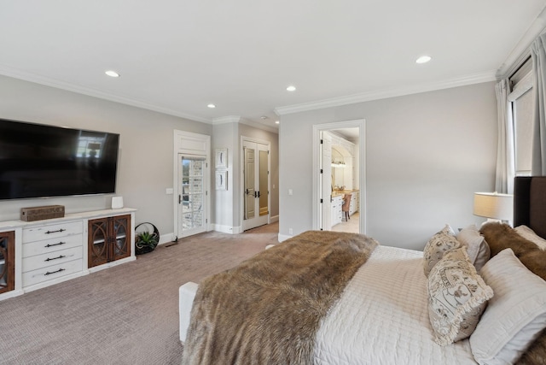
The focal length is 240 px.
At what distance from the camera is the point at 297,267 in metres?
1.87

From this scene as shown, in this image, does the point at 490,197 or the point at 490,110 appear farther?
the point at 490,110

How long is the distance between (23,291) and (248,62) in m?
3.87

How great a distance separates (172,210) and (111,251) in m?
1.56

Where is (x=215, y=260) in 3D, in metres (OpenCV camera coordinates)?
(-0.96, 1.29, 3.94)

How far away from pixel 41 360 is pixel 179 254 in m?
2.41

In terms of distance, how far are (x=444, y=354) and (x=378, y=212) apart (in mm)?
3062

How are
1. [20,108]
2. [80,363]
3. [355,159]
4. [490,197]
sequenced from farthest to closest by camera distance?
[355,159]
[20,108]
[490,197]
[80,363]

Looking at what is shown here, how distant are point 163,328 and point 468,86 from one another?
477 cm

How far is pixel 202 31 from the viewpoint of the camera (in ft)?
7.39

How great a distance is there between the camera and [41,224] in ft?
9.86

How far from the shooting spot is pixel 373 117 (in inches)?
156

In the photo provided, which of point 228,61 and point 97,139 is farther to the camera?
point 97,139

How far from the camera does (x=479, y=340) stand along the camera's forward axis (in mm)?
1034

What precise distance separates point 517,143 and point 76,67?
5569mm

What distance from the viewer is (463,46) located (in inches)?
99.5

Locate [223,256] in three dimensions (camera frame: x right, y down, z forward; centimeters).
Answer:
(-88, 129, 415)

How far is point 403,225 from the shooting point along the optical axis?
3.77 m

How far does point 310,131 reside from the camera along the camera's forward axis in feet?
15.0

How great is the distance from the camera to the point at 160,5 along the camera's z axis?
191 cm

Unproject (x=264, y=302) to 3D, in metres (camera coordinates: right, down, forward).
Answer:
(-0.05, 0.72, 1.42)

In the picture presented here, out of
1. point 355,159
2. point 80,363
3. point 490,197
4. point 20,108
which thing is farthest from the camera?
point 355,159

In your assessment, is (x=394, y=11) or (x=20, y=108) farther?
(x=20, y=108)
